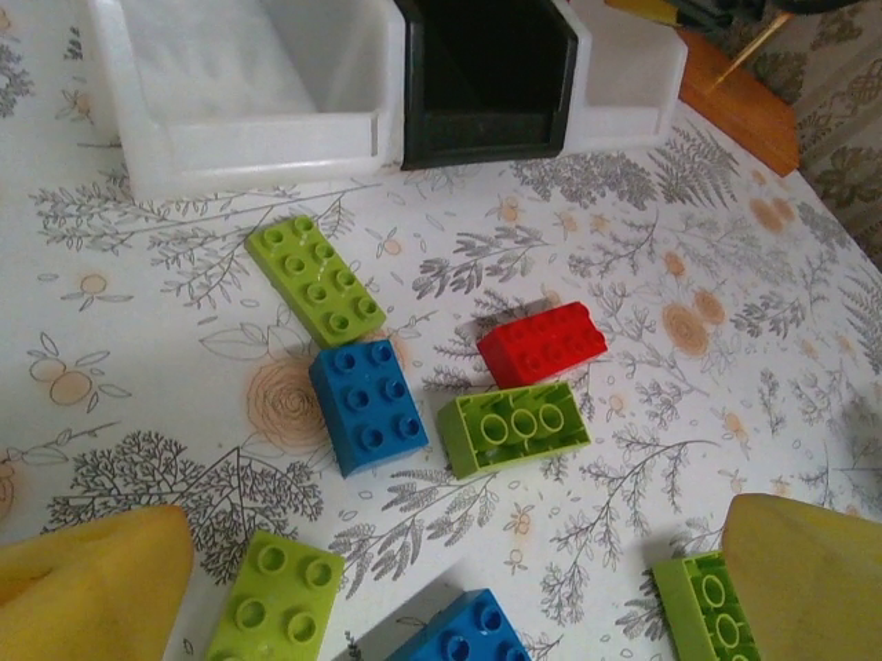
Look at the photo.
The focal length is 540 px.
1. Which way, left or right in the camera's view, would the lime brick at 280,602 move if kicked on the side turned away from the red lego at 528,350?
Right.
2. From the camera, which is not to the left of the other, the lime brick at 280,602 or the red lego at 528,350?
The red lego.
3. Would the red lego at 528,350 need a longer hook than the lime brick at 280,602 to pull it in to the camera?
Yes.
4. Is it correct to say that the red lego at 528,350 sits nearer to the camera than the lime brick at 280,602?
No.
